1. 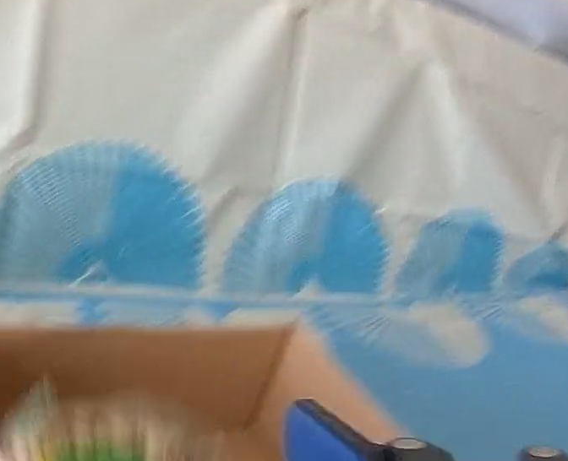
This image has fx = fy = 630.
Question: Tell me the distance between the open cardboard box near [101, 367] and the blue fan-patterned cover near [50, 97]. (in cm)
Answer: 30.7 cm

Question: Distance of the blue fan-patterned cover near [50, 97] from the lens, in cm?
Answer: 58.3 cm

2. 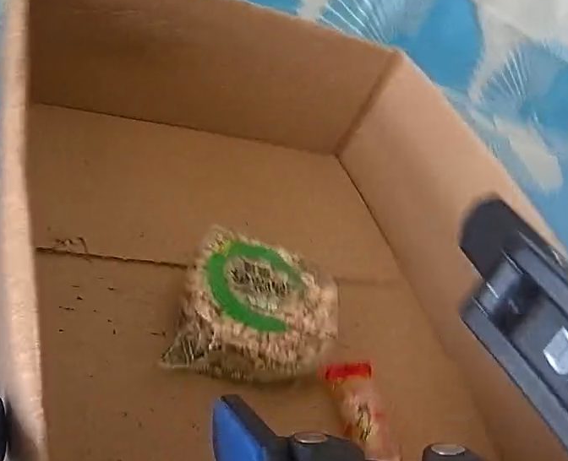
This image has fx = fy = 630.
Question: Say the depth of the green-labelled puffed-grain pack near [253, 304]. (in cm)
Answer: 29.6 cm

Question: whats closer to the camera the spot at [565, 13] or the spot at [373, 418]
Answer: The spot at [373, 418]

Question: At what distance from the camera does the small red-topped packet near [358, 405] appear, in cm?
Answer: 30.2 cm

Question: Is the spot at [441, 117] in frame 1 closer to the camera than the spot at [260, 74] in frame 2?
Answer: No

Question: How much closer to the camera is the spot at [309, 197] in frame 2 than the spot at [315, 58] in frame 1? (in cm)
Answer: 33.0 cm

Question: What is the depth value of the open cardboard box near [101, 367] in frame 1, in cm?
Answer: 40.7 cm

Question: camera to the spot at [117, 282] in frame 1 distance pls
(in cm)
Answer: 66.4 cm

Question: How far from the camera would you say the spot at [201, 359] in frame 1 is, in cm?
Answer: 45.1 cm

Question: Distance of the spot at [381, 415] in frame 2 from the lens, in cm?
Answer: 30.8 cm

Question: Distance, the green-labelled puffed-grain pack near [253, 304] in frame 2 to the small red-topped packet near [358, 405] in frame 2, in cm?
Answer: 7.4 cm

